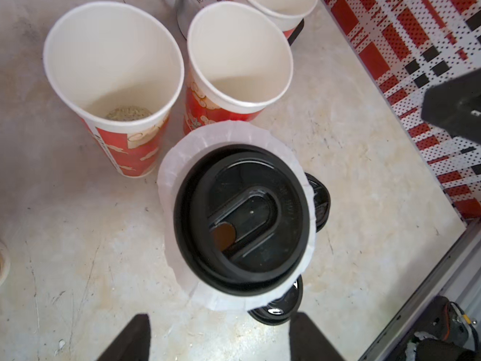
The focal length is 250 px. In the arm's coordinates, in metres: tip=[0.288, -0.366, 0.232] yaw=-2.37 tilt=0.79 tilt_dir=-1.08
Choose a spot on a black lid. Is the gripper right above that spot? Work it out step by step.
Black lid: pixel (240, 207)
Going straight down, the gripper lands at: (196, 305)
Offset right in the picture ≈ 0.023 m
Offset up in the picture ≈ 0.053 m
Picture right, in the arm's axes = (cos(yaw), sin(yaw)) = (cos(-2.37), sin(-2.37)) = (-0.717, -0.697)
Picture up, in the arm's axes = (-sin(yaw), cos(yaw)) = (0.697, -0.717)
Move = offset right × picture right + offset up × picture up = 0.023 × (-0.717, -0.697) + 0.053 × (0.697, -0.717) = (0.020, -0.054) m
New position = tip + move = (0.288, -0.366) + (0.020, -0.054) = (0.308, -0.420) m
Length of the move = √(0.020² + (-0.054)²) = 0.058 m
Lined up (within 0.02 m)? 0.058 ≥ 0.02, so no
